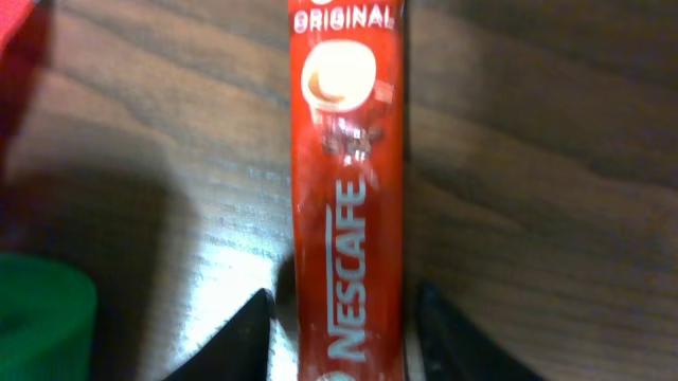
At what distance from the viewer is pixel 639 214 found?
0.091 m

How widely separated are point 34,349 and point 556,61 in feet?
0.452

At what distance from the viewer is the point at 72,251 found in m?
0.105

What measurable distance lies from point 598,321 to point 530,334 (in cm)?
1.8

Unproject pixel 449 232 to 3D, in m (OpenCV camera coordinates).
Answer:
(0.032, 0.012, 0.096)

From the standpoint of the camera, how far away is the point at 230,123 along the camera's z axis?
0.099 m

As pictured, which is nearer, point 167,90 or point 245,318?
point 245,318

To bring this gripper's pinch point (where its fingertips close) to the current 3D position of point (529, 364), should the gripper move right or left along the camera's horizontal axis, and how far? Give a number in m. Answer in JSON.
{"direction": "right", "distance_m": 0.055}

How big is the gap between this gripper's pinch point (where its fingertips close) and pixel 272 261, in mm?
23

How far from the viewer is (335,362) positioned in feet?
0.288

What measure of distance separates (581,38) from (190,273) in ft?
0.418

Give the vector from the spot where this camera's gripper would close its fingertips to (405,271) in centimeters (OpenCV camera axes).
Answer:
(2.0, -1.1, 0.3)

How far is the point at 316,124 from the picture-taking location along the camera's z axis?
0.276 feet

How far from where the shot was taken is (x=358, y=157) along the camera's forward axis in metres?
0.083

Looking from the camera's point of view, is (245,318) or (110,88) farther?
(110,88)

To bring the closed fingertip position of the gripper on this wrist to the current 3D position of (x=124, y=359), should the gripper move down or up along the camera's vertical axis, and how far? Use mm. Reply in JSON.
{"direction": "down", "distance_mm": 18}

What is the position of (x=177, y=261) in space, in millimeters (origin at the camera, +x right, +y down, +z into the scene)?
(-48, 22, 103)

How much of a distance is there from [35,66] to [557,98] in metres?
0.152

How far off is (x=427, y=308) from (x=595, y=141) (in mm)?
64

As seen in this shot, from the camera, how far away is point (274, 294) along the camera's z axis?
0.331ft

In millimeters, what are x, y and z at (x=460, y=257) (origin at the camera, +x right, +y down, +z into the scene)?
(35, 19, 96)

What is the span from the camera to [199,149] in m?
0.100

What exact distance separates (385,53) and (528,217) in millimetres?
59

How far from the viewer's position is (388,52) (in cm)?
8.3

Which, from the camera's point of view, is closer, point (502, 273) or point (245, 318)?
point (245, 318)
